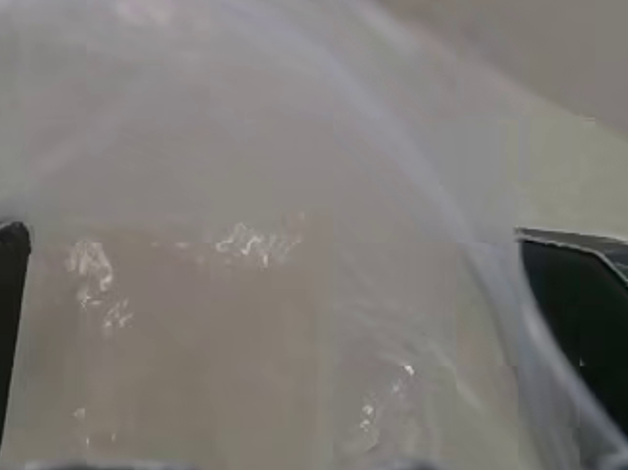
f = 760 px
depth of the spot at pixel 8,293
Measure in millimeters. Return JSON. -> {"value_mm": 90}
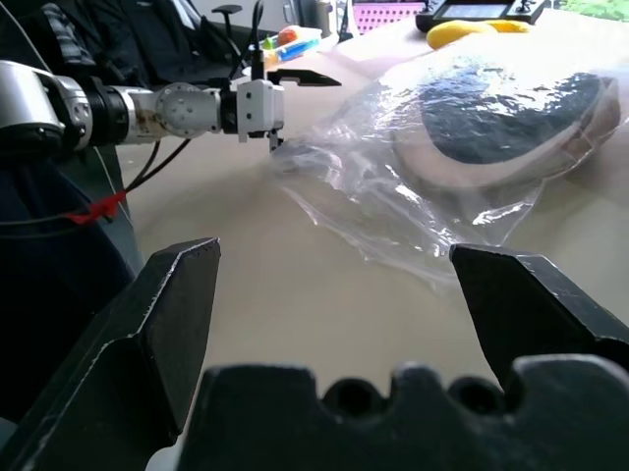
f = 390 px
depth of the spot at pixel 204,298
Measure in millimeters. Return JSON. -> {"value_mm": 89}
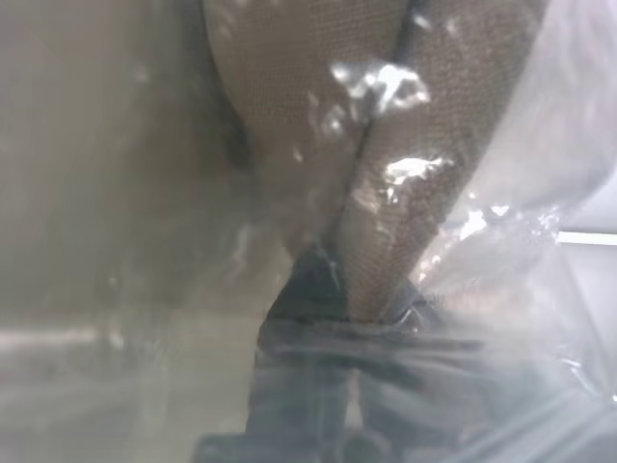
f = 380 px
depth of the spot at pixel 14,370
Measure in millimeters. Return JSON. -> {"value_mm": 115}
